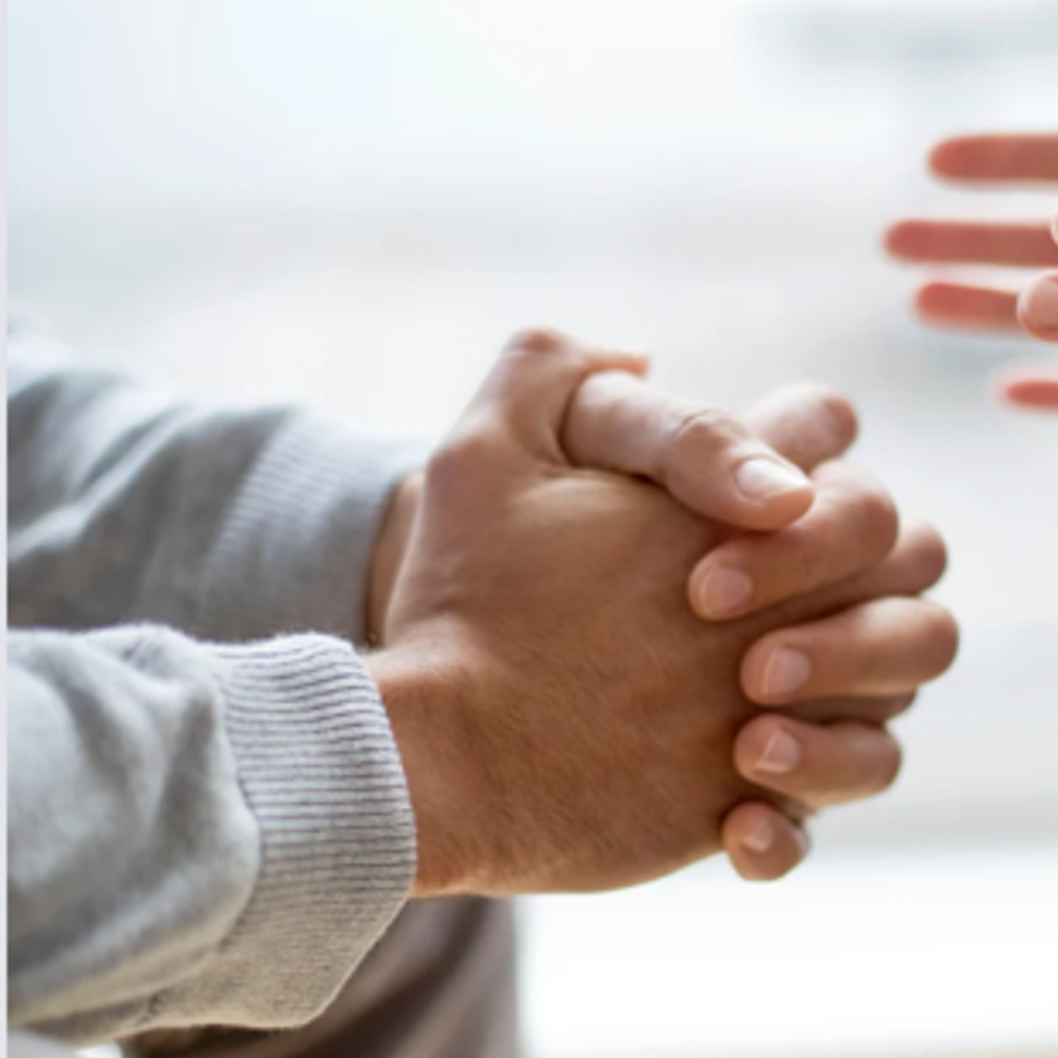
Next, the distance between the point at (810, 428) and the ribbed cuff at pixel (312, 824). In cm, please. About 26.6 centimeters.
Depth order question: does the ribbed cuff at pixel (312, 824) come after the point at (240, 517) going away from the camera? No.
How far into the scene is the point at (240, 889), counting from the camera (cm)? 64.9 centimeters.
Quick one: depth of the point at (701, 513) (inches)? It's roughly 33.0 inches from the lens.
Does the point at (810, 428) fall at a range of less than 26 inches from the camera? No.
